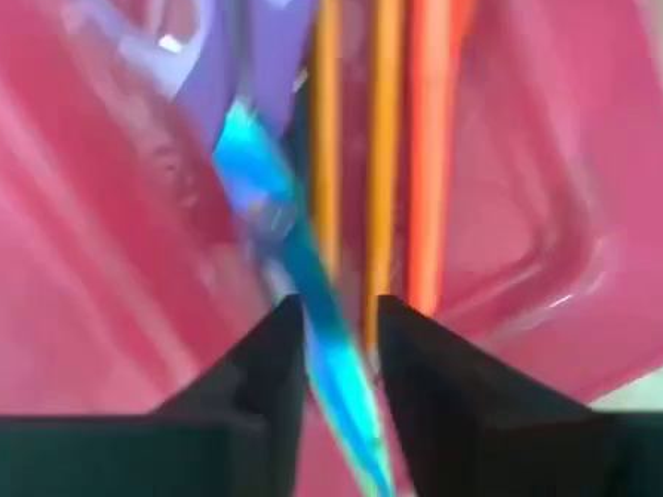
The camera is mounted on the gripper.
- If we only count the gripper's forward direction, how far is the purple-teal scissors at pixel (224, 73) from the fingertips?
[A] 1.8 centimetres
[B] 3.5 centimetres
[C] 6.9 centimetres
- [A] 1.8 centimetres
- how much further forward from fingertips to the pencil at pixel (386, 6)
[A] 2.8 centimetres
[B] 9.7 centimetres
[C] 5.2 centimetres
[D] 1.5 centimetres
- [A] 2.8 centimetres
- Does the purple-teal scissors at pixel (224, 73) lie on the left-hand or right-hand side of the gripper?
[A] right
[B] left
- [B] left
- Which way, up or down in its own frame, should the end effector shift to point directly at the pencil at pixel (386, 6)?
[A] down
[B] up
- [B] up
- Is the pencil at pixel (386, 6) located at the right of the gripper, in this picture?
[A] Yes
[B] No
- [A] Yes
